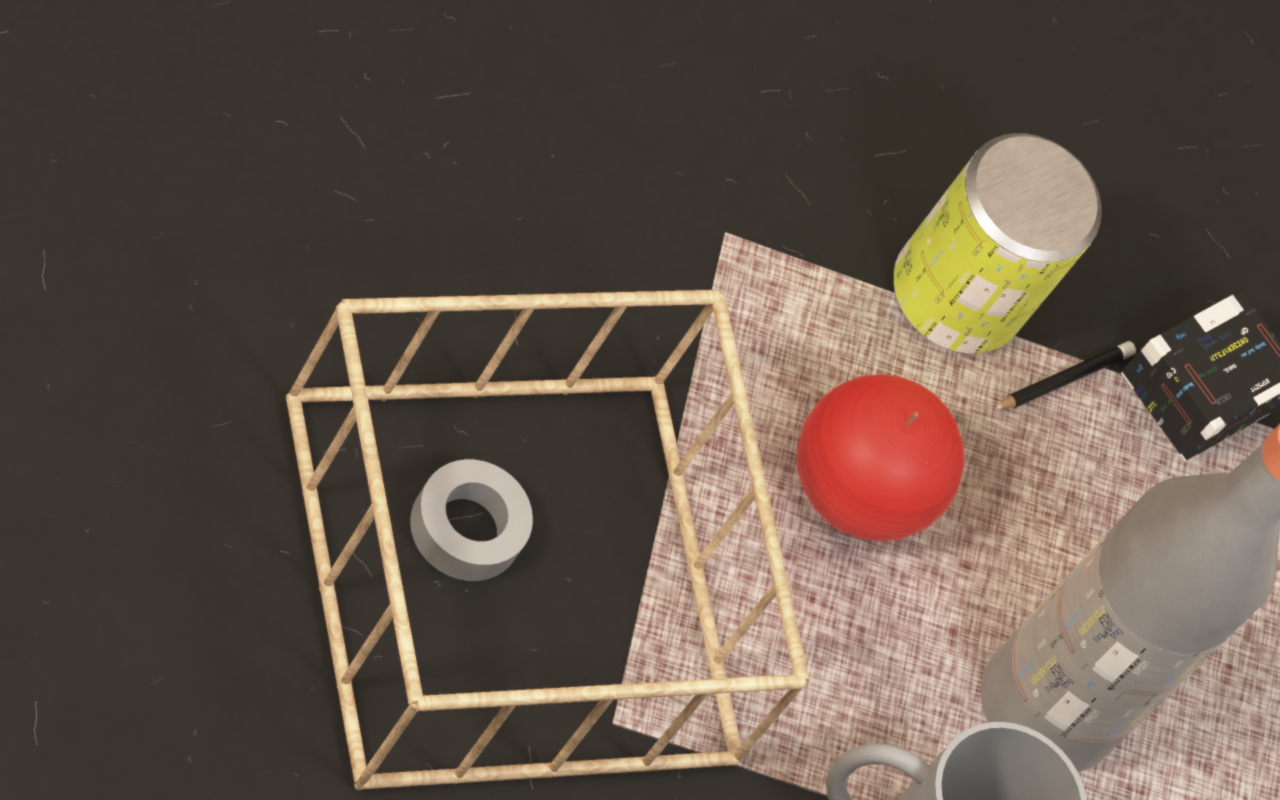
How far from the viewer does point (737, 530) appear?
2.387m

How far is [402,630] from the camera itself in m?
2.184

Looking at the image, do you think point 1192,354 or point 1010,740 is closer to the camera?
point 1010,740

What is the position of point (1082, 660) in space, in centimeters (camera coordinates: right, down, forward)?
(21.3, 12.5, 229.2)

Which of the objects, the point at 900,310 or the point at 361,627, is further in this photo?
the point at 900,310

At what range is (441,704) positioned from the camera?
2.174 meters

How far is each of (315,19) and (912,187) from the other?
0.329m

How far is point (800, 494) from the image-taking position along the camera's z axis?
7.900 ft

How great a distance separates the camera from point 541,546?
2.348 m

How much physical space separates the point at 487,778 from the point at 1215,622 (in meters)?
0.353

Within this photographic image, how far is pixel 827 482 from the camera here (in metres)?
2.358

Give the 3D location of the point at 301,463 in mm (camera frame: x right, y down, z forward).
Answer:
(-165, 31, 2317)

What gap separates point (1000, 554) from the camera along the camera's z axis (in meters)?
2.430

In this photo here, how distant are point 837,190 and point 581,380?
0.202 metres

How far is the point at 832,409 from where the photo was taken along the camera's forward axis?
2.364 meters

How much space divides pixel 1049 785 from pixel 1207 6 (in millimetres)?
557
